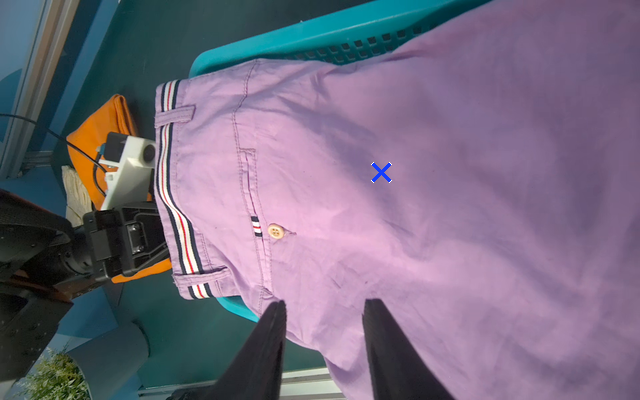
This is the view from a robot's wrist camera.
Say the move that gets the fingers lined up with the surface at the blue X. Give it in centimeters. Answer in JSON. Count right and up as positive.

{"right_cm": 4.2, "up_cm": 3.1}

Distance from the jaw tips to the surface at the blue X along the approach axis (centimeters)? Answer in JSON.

{"value_cm": 8.1}

